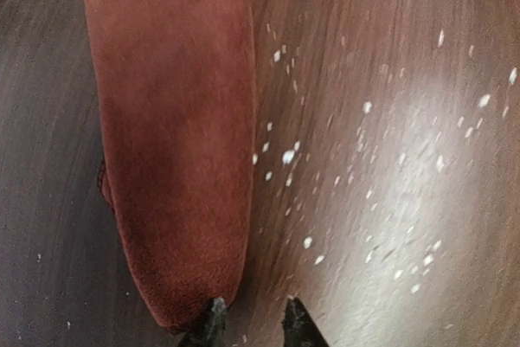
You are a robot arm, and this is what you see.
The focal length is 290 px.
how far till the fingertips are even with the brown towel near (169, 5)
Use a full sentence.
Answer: Along where the gripper points, the separation between its tips and the brown towel near (169, 5) is 0.09 m.
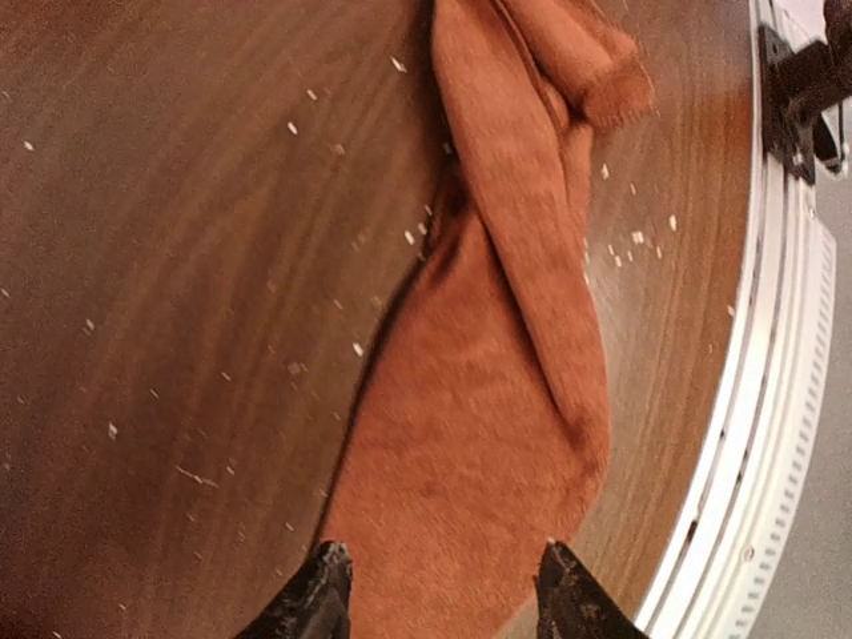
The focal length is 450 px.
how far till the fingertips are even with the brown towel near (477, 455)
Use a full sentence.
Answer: Along where the gripper points, the separation between its tips and the brown towel near (477, 455) is 0.08 m.
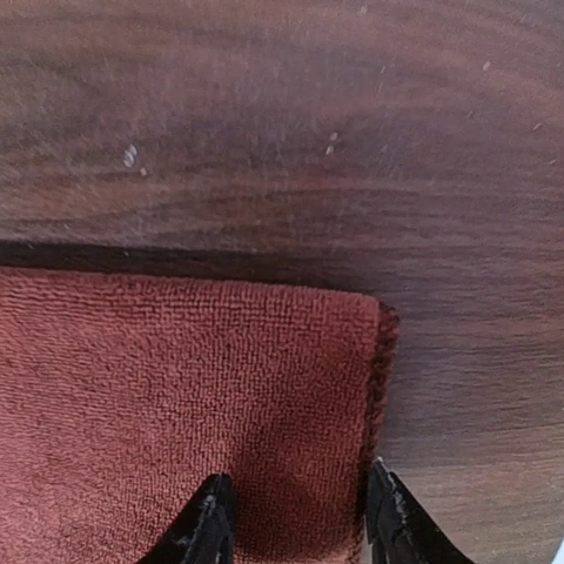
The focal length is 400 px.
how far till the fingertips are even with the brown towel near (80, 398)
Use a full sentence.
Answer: Along where the gripper points, the separation between its tips and the brown towel near (80, 398) is 0.01 m.
